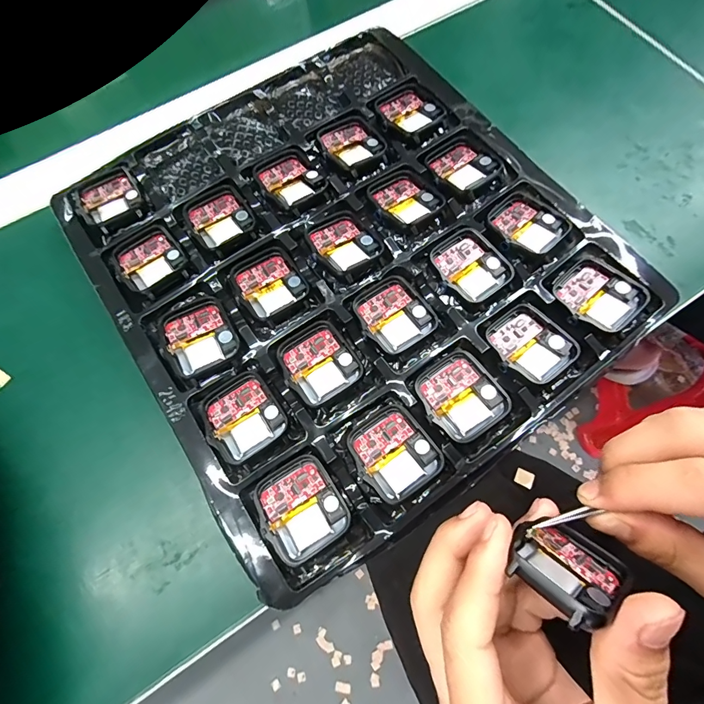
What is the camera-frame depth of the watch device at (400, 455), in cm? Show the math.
Edges: (367, 422), (419, 488)
True size across the view ≈ 4.2 cm
Size in pixels = √((419 - 367)² + (488 - 422)²) = 84 px
Focal length ≈ 380 px
Depth = focal length · true size / size in pixels = 380 · 4.2 / 84 = 19.0 cm
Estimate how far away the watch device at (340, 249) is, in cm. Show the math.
Edges: (321, 225), (364, 268)
True size across the view ≈ 3.6 cm
Size in pixels = √((364 - 321)² + (268 - 225)²) = 61 px
Depth = focal length · true size / size in pixels = 380 · 3.6 / 61 = 22.4 cm
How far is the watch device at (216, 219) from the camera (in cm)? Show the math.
Edges: (194, 234), (244, 205)
True size across the view ≈ 3.6 cm
Size in pixels = √((244 - 194)² + (234 - 205)²) = 58 px
Depth = focal length · true size / size in pixels = 380 · 3.6 / 58 = 23.6 cm
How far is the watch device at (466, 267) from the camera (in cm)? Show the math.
Edges: (447, 240), (496, 291)
True size across the view ≈ 4.1 cm
Size in pixels = √((496 - 447)² + (291 - 240)²) = 71 px
Depth = focal length · true size / size in pixels = 380 · 4.1 / 71 = 21.9 cm
